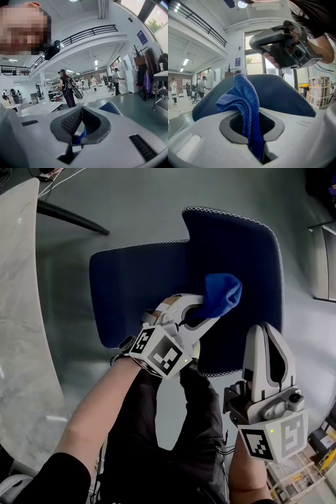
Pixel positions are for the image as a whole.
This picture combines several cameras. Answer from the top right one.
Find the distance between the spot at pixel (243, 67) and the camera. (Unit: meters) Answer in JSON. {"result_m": 2.37}
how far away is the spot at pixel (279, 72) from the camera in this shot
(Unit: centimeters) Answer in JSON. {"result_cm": 229}
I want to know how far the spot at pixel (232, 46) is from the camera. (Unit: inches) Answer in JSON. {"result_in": 99}
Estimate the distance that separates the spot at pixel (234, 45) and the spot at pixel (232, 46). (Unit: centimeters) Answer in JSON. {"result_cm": 19}
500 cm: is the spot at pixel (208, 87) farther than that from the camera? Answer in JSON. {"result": false}
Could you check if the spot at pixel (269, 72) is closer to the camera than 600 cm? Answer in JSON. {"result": true}
